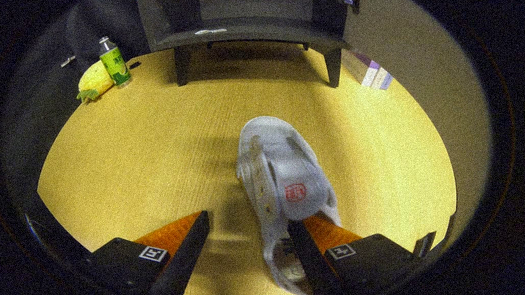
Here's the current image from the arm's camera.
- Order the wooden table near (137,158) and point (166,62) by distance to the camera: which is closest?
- the wooden table near (137,158)
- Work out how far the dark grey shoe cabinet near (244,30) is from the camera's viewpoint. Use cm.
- 20.7 centimeters
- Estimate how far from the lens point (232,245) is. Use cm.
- 15.3 centimeters
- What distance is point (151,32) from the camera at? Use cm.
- 16.9 centimeters
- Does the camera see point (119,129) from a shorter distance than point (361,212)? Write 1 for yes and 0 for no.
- 0
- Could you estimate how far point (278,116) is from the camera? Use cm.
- 25.6 centimeters
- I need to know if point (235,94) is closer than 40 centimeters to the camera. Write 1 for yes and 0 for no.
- 1
